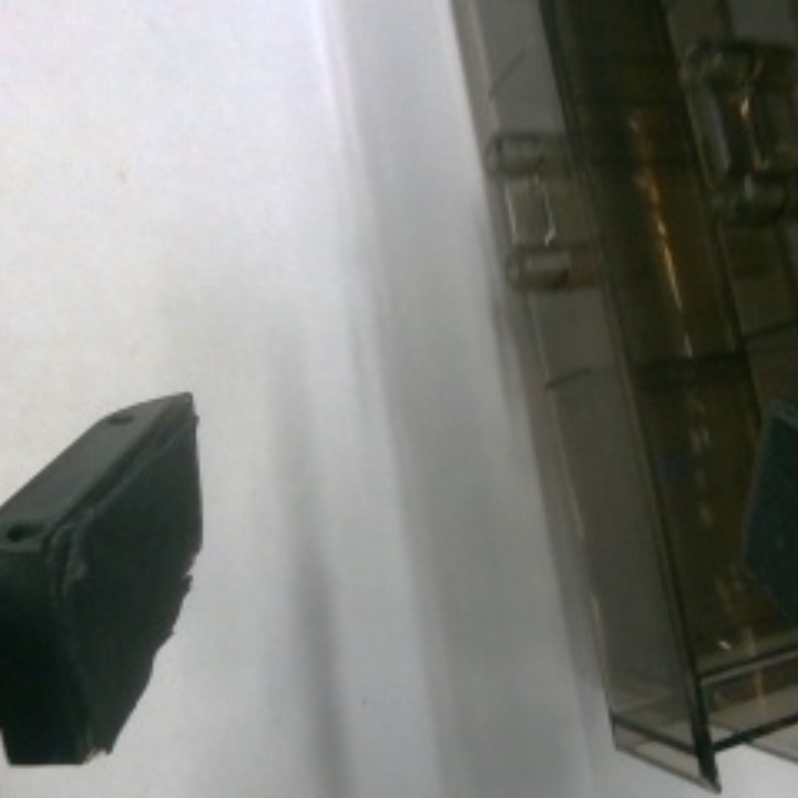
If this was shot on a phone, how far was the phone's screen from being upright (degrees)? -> Around 70 degrees.
